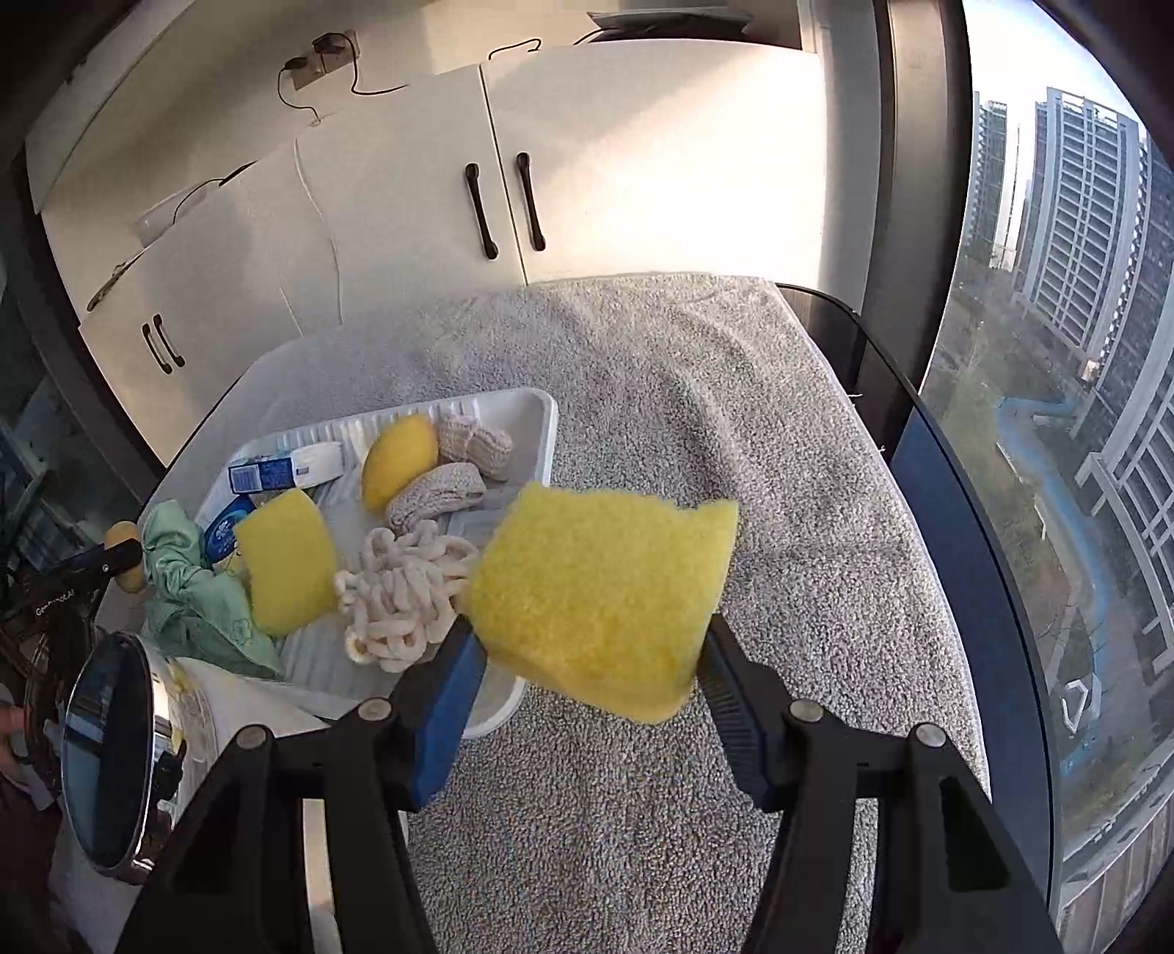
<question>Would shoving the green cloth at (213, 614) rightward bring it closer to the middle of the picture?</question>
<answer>yes</answer>
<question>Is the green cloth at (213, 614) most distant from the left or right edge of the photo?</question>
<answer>right</answer>
